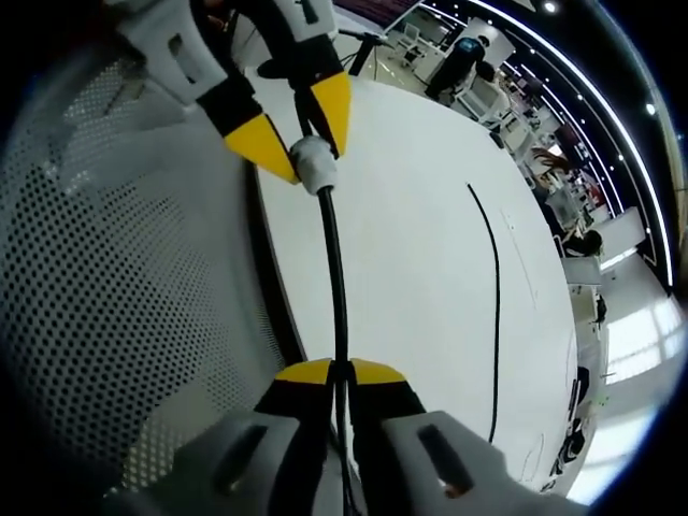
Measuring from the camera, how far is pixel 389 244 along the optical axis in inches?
11.50

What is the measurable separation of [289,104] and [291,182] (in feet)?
1.050

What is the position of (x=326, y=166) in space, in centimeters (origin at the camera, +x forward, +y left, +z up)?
(10.1, 0.8, 4.5)

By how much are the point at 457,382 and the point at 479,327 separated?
0.337ft

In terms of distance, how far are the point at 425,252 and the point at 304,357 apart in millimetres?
219

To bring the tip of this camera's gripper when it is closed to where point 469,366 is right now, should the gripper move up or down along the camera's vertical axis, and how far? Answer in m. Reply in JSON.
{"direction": "down", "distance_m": 0.098}

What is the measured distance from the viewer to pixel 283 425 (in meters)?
0.054

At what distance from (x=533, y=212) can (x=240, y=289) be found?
1029 mm

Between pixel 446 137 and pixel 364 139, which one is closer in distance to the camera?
pixel 364 139

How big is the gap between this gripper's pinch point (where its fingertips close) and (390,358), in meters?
0.133

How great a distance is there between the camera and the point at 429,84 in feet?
8.569

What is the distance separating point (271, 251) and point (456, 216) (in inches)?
13.07

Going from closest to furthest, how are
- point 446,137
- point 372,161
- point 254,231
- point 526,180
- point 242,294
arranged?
point 242,294
point 254,231
point 372,161
point 446,137
point 526,180

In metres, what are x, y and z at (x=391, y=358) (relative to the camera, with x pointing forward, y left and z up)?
(0.239, -0.055, -0.112)

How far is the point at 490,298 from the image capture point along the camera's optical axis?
0.349 meters

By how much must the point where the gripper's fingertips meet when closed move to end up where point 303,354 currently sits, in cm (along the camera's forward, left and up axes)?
(7.9, 4.3, -2.9)

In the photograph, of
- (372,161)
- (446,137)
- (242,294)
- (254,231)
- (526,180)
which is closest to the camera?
(242,294)

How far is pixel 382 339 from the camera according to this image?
242 millimetres

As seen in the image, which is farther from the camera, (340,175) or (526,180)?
(526,180)

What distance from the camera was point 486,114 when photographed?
1717mm

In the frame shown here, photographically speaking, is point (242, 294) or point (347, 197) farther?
point (347, 197)

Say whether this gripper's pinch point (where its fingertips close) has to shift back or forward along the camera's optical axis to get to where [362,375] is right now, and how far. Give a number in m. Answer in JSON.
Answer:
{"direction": "back", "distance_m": 0.037}

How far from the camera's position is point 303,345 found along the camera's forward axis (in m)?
0.208

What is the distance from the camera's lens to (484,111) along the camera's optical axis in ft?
5.649

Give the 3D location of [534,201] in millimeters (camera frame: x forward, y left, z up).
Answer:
(757, -895, 276)

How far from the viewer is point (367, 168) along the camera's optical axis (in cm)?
32.8

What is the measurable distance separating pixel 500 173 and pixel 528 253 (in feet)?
1.007
